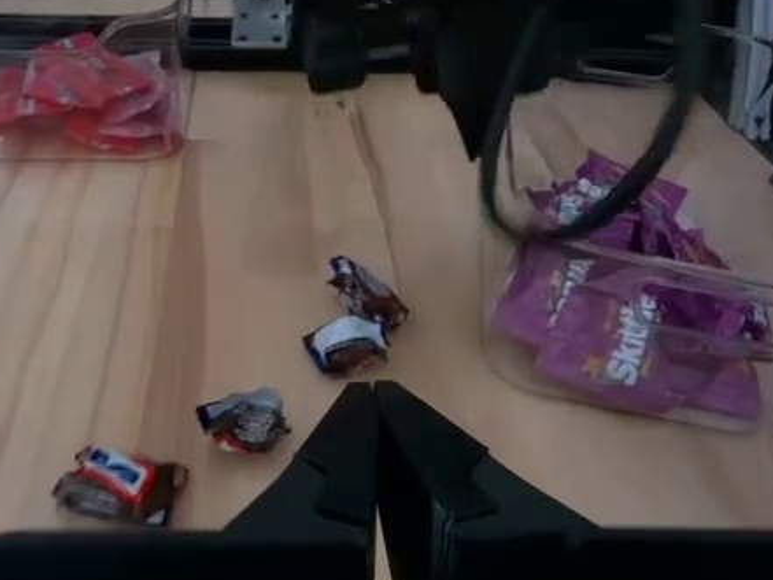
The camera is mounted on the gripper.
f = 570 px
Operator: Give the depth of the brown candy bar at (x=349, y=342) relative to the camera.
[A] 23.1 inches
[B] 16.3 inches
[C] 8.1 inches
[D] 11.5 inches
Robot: [D]
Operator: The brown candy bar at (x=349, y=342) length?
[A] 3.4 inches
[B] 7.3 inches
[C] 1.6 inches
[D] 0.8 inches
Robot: [C]
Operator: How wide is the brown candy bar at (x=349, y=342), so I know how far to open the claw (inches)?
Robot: 1.1 inches.
